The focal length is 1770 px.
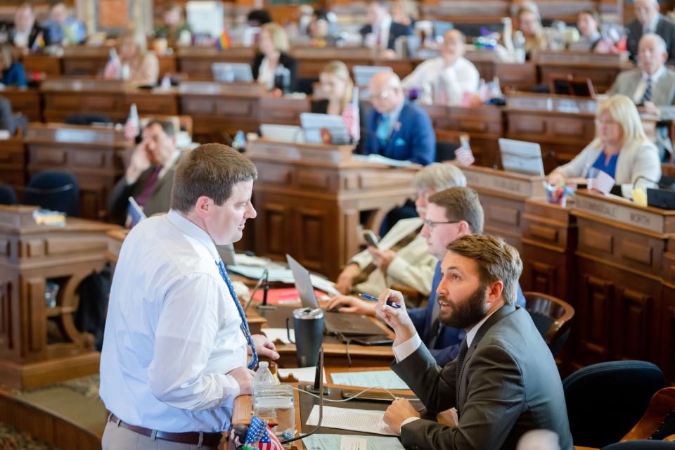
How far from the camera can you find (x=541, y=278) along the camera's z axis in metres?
8.43

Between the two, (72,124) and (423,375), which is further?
(72,124)

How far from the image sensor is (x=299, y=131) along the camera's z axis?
11.8 meters

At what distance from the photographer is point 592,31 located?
1733cm

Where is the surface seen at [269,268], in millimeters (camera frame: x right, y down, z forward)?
(-287, 186, 7473)

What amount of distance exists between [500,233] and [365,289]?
154cm

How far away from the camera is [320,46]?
19.6 metres

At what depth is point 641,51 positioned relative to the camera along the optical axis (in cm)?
1255

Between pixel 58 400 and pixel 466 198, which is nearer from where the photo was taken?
pixel 466 198

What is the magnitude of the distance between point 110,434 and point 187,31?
754 inches

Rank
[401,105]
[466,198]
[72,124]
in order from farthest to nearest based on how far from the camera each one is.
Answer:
[72,124], [401,105], [466,198]

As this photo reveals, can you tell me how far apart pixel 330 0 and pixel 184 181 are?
23161mm

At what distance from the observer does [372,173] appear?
1105 cm

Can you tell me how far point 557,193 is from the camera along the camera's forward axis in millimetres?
8484

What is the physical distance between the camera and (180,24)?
24547mm

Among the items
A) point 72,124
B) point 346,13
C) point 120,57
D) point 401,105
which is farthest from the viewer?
point 346,13

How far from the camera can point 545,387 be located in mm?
3824

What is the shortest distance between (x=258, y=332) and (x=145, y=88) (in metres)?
11.9

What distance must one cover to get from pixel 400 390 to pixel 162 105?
1219 cm

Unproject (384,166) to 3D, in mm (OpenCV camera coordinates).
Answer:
(295, -366, 11148)

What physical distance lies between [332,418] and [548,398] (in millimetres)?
680

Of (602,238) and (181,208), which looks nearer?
(181,208)

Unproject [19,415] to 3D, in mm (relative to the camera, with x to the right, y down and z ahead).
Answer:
(-1582, 946, 8789)
